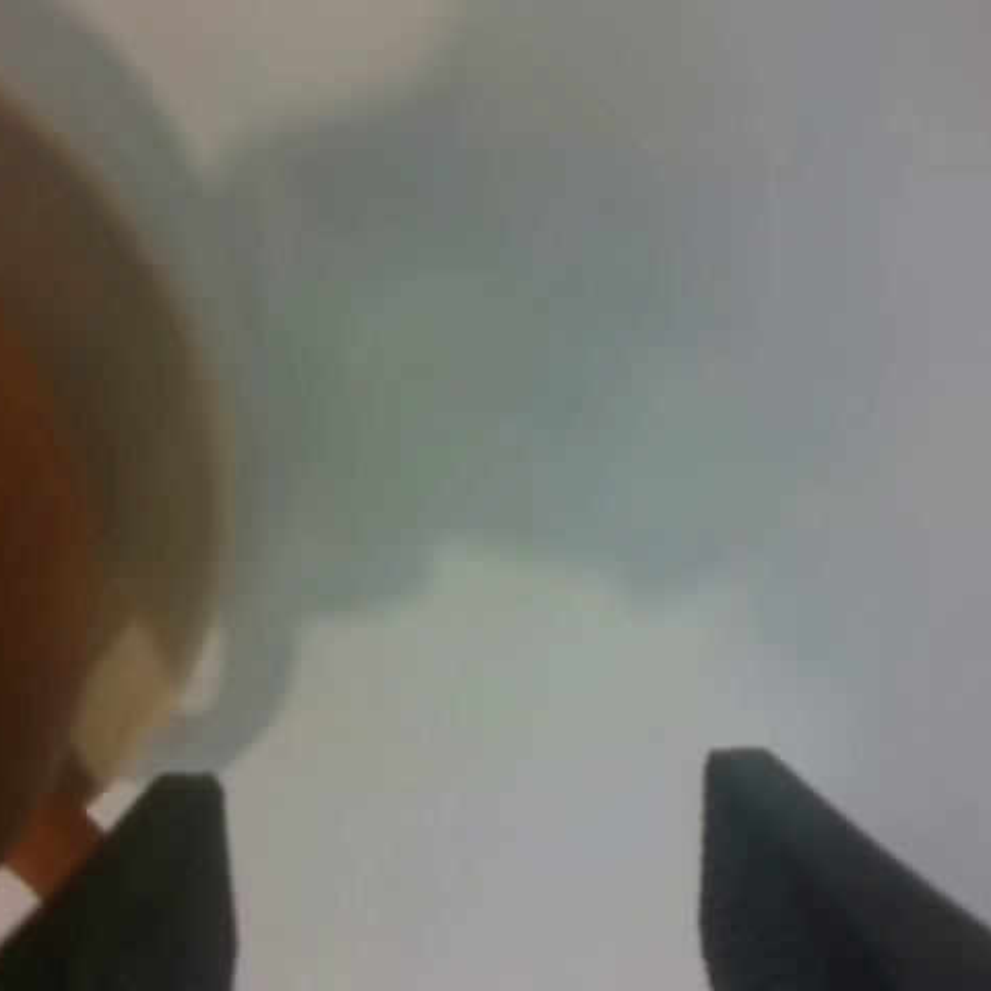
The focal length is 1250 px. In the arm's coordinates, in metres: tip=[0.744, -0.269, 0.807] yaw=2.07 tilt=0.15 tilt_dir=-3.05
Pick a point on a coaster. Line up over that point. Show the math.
Coaster: at (164, 453)
Going straight down, the gripper lands at: (386, 620)
Gap right in the picture: about -0.028 m
Gap up in the picture: about 0.024 m
Picture right, in the arm's axes = (cos(yaw), sin(yaw)) = (cos(2.07), sin(2.07)) = (-0.479, 0.878)
Picture up, in the arm's axes = (-sin(yaw), cos(yaw)) = (-0.878, -0.479)
Move = gap right * picture right + gap up * picture up = -0.028 * (-0.479, 0.878) + 0.024 * (-0.878, -0.479) = (-0.008, -0.036) m
Target = tip + move = (0.744, -0.269) + (-0.008, -0.036) = (0.736, -0.305) m
Length of the move = sqrt((-0.008)^2 + (-0.036)^2) = 0.037 m
Lined up before the move (within 0.02 m)? 0.037 >= 0.02, so no
